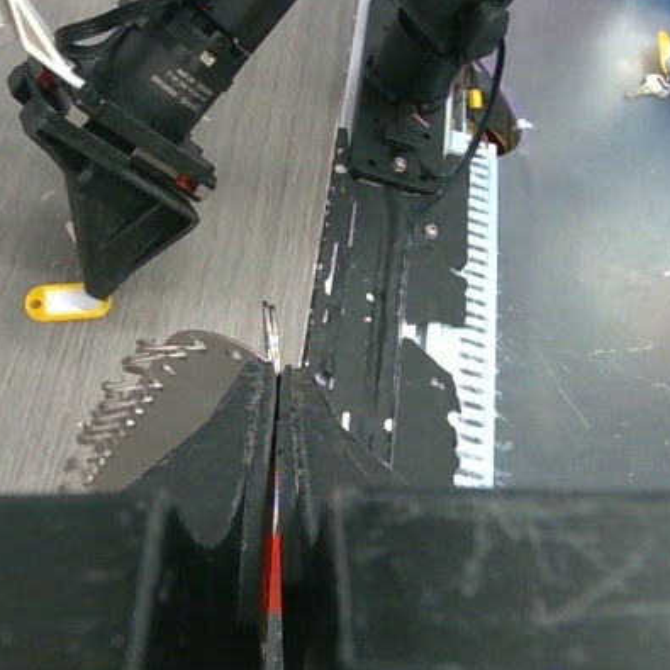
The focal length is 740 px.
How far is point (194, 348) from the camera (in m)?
0.431
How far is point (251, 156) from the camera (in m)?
0.512
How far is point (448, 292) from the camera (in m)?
0.499
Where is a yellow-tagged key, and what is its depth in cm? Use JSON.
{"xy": [58, 302], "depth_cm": 41.5}
